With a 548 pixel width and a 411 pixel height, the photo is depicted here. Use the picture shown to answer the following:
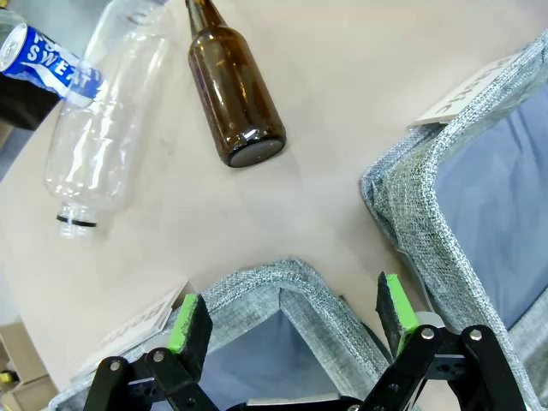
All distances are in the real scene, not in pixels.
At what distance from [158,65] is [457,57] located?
30.5 cm

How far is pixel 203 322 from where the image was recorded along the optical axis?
12.7cm

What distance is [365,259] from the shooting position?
0.786ft

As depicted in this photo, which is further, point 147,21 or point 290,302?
point 147,21

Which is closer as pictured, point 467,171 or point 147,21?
point 467,171

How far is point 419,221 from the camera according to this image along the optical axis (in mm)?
136

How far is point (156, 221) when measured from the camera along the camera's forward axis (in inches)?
10.69

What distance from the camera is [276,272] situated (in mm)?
177

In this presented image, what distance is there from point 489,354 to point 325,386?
189 millimetres

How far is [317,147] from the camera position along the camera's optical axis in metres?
0.254

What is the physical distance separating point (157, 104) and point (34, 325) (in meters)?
0.316

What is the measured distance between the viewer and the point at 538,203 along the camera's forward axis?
0.691 feet

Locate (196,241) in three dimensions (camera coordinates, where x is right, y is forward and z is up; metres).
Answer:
(-0.069, 0.264, -0.026)

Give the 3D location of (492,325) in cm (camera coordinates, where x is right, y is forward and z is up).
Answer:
(10.8, 12.0, -5.7)

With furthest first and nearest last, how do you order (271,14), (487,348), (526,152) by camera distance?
(271,14), (526,152), (487,348)

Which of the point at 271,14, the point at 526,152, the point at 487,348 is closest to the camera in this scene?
the point at 487,348

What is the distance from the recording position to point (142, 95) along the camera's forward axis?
288 millimetres

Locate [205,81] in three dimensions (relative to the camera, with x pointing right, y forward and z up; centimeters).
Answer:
(-5.5, 22.8, 10.2)

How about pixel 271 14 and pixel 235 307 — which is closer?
pixel 235 307

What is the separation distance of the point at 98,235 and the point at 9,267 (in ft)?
0.616

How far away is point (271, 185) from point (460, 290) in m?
0.169

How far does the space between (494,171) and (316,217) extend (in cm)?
16.4

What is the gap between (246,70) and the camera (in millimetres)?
224
